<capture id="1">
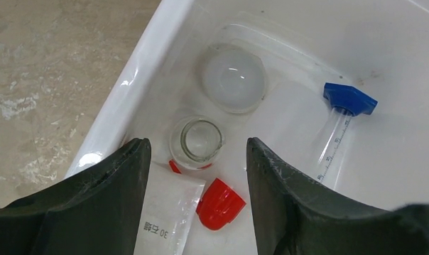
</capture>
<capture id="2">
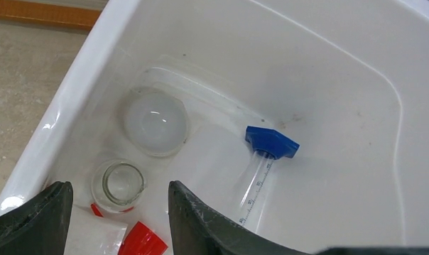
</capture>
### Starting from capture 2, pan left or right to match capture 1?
left

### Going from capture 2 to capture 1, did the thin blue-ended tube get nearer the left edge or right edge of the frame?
right edge

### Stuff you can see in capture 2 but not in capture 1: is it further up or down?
up

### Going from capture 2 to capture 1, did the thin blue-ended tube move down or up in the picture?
up

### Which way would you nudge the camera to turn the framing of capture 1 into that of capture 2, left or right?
right

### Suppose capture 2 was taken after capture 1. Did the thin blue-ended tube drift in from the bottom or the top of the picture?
the top

